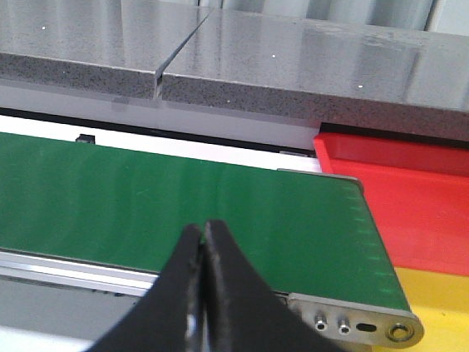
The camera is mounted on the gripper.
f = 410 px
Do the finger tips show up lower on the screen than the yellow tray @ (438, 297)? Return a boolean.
False
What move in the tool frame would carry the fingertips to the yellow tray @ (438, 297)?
Right: 18.9 centimetres, down: 16.4 centimetres, forward: 17.3 centimetres
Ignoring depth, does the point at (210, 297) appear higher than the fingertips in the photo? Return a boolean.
False
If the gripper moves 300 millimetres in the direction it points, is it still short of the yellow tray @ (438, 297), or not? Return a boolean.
False
